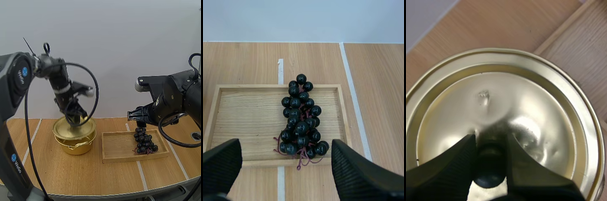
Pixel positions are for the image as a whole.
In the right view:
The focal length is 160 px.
1. the depth at the dented lid at (x=509, y=96), in inches?
5.8 inches or so.
2. Is distance camera to pixel (x=573, y=8) smaller than 6 inches? True or false?
False
3. With pixel (x=583, y=105) as zero, what's the depth of pixel (x=491, y=21), in inches?
4.5 inches farther.
4. i need the depth for pixel (x=411, y=38)
(in inches)
That's 10.0 inches.
5. Please report the distance between the lens and pixel (x=556, y=43). (in inches)
I'd estimate 9.5 inches.
6. From where this photo was taken, how far away is pixel (x=562, y=49), in inches?
Somewhere near 9.5 inches.
7. In three-dimensional space, how far apart are the dented lid at (x=509, y=96) and pixel (x=573, y=8), in inches?
roughly 8.0 inches
8. Give the depth of pixel (x=505, y=74) relative to the camera. (in inches)
About 5.8 inches.
